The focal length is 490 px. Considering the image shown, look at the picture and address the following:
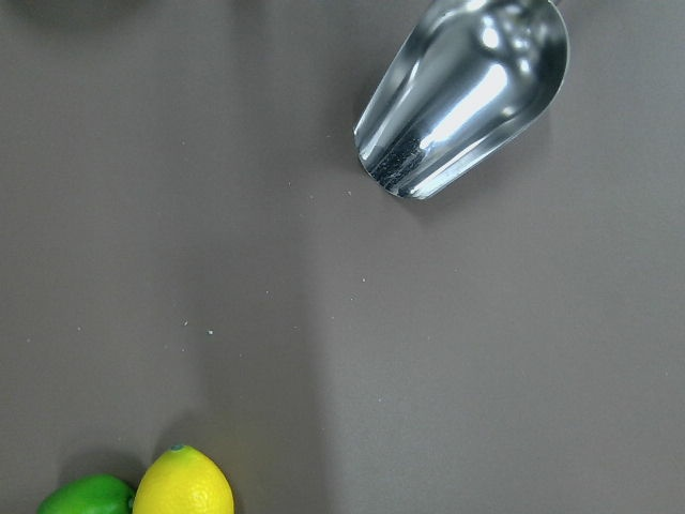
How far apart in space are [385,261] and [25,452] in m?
0.314

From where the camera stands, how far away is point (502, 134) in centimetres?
31.7

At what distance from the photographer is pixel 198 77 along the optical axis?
1.173 feet

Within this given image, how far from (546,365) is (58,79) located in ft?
1.346

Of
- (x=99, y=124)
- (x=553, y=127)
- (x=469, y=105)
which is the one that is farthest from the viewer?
(x=99, y=124)

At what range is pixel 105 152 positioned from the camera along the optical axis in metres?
0.365

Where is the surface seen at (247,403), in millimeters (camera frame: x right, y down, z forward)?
(-71, 109, 365)

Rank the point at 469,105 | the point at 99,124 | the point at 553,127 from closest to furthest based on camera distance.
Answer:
the point at 469,105 < the point at 553,127 < the point at 99,124

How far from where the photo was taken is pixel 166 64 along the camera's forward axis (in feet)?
1.178

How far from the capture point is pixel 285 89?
35.3 centimetres

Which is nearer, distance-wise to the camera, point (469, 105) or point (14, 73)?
point (469, 105)

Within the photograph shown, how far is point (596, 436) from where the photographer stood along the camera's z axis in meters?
0.347

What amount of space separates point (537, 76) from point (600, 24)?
0.073 meters

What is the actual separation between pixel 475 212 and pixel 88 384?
314 millimetres

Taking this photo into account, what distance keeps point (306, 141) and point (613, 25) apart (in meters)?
0.224

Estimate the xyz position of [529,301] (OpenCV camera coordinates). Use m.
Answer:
(0.130, 0.032, 0.347)

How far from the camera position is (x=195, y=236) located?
14.27 inches

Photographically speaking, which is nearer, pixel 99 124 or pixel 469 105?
pixel 469 105

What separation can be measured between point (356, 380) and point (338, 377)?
0.53 inches

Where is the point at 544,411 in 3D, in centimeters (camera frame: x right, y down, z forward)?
(14.2, 11.0, 34.9)

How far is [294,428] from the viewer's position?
14.31 inches

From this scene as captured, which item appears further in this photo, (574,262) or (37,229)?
(37,229)

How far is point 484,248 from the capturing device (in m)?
0.347
